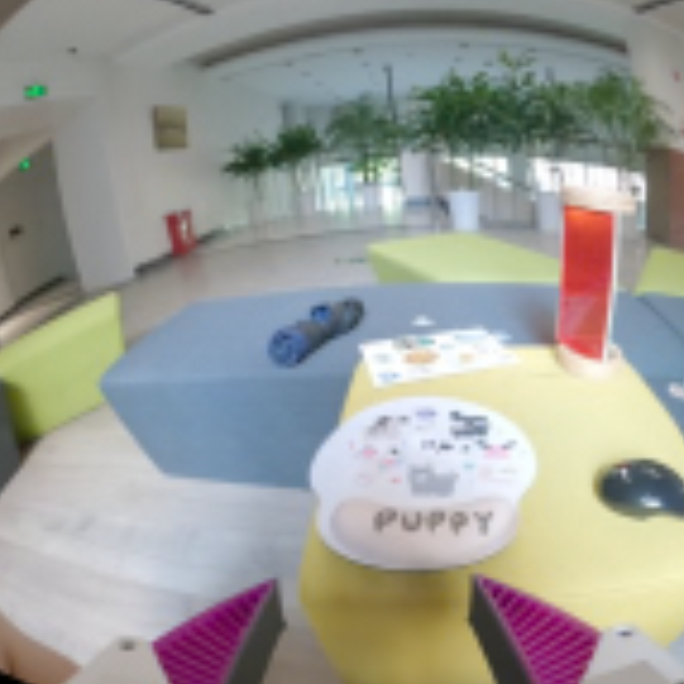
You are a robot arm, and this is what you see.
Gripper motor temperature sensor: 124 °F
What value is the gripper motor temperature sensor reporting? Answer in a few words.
124 °F
how far away is the surface at 585,227 from the blue bench at 236,380
62.9 cm
For this image, determine the depth of the tall red box at 590,279.
46.0 cm
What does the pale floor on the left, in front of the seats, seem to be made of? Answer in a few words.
Wood or wood-look planks
Are the camera and the yellow worktop at 547,585 more than 10 cm apart? (yes/no)
yes
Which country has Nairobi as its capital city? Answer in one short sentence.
Nairobi is the capital of Kenya.
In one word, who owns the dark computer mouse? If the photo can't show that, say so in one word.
Unknown
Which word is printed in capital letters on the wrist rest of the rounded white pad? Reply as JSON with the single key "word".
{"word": "PUPPY"}
